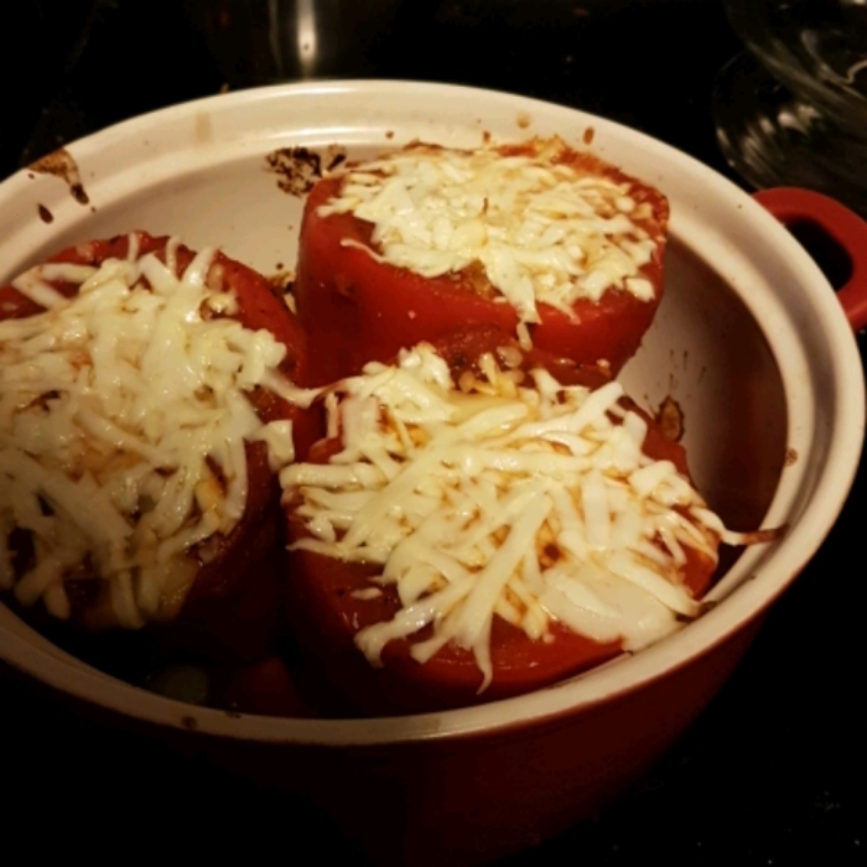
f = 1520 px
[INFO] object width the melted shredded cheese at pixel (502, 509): 80 mm
